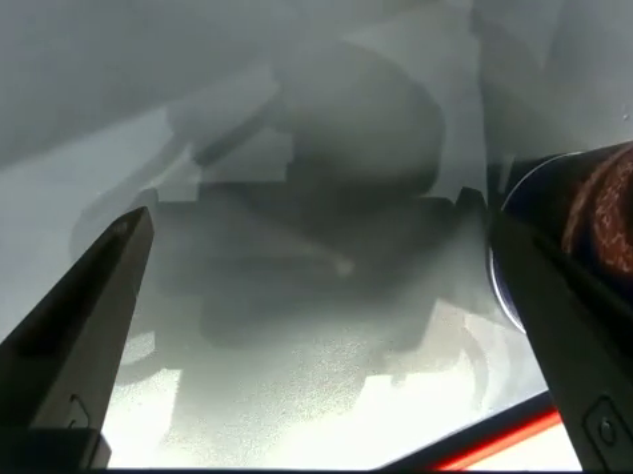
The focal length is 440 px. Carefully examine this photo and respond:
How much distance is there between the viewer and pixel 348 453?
0.152 metres

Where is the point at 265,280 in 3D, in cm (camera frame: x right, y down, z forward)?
(-1.7, 1.4, 14.0)

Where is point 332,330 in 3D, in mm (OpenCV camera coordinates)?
(5, 32, 146)

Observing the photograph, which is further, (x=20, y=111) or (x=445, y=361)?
(x=445, y=361)

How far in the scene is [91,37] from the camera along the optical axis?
130mm

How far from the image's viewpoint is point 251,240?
137 mm

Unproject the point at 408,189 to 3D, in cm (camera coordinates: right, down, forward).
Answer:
(3.0, -1.5, 14.4)

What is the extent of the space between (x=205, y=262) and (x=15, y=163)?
6.6 cm

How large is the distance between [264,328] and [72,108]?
0.091 meters

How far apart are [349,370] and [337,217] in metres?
0.053

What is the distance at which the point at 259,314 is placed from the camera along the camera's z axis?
14.1cm

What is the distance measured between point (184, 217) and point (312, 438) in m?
0.087

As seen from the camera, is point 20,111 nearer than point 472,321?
Yes

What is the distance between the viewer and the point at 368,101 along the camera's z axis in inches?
5.51

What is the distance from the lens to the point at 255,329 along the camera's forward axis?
5.56 inches

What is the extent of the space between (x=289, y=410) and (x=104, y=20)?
5.46 inches

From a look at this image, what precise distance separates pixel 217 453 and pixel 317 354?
1.90 inches

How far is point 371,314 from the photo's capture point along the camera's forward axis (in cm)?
14.7

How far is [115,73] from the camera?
0.131 metres

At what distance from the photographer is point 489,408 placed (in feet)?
0.516
